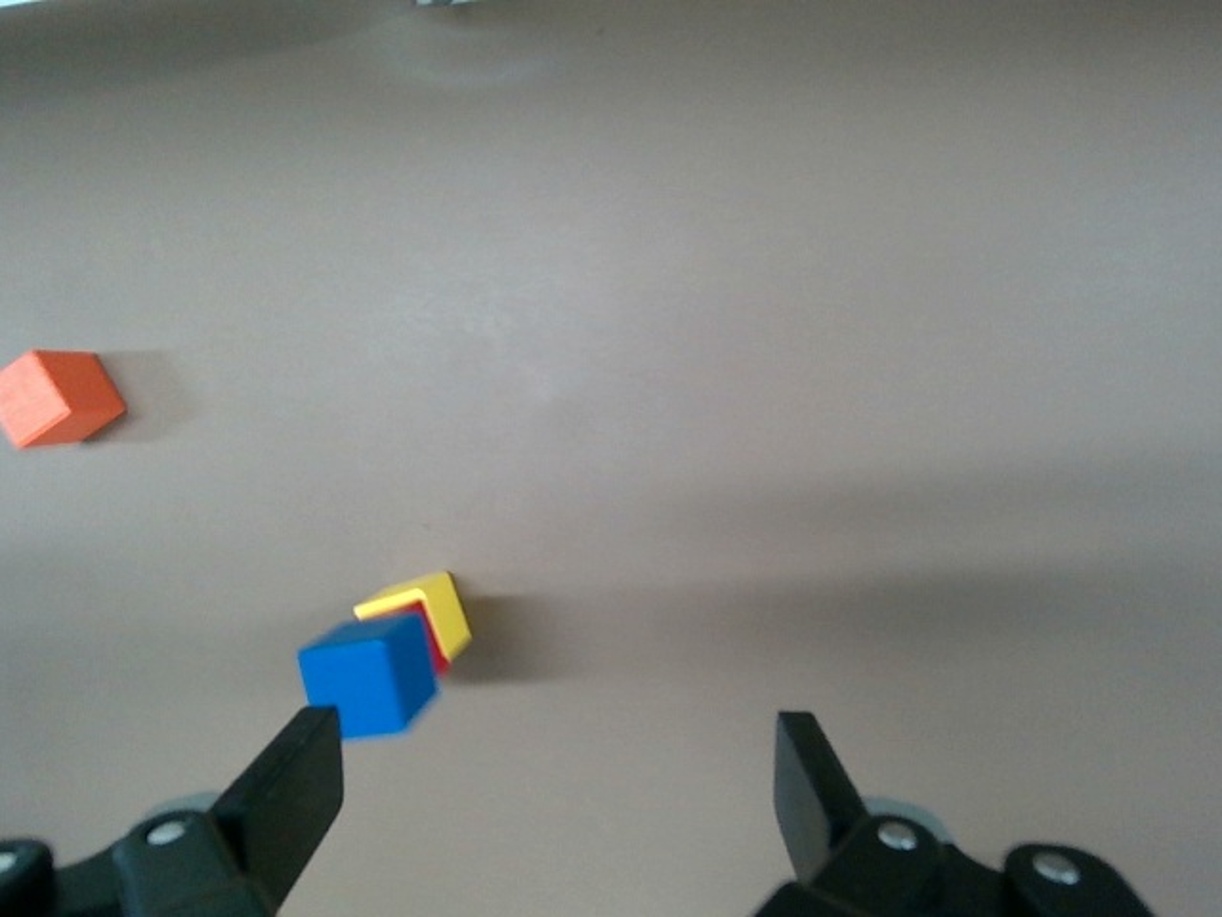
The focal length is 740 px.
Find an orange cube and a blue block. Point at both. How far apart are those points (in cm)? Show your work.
Orange cube: at (58, 392), depth ≈ 49.4 cm
Blue block: at (367, 669), depth ≈ 38.5 cm
Offset in the image plane ≈ 29.2 cm
Depth offset = 49.4 - 38.5 = 10.9 cm
Total distance = sqrt(offset in the image plane^2 + depth offset^2) = sqrt(29.2^2 + 10.9^2) = 31.2 cm
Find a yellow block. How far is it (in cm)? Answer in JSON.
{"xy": [434, 591], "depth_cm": 49.1}
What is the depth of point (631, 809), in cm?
51.9
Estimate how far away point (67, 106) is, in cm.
52.2
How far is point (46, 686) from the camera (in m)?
0.577
